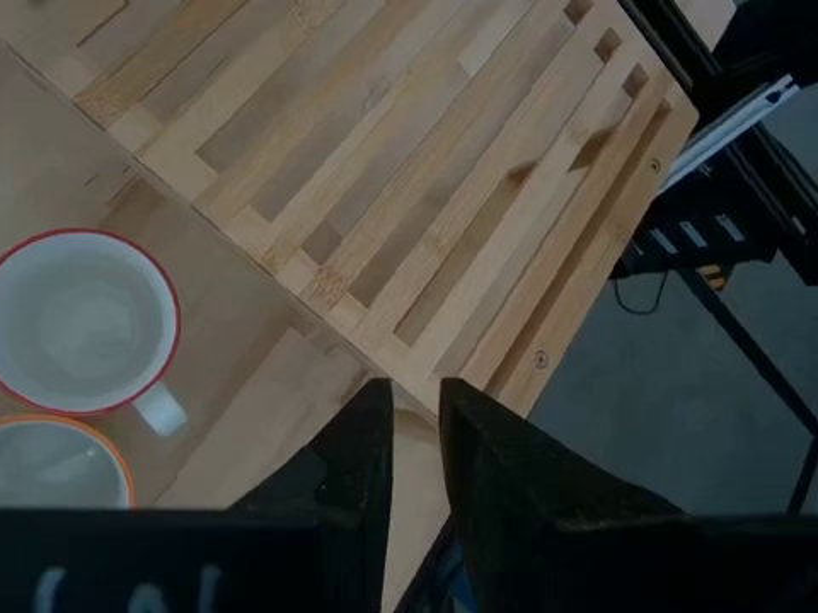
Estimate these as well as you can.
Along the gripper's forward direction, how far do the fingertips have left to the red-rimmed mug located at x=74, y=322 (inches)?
8.1 in
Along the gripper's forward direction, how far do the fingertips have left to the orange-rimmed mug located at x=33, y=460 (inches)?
6.8 in
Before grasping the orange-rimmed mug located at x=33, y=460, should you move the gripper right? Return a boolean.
false
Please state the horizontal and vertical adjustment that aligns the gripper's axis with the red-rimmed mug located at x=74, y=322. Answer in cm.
left 18.7 cm and down 6.2 cm
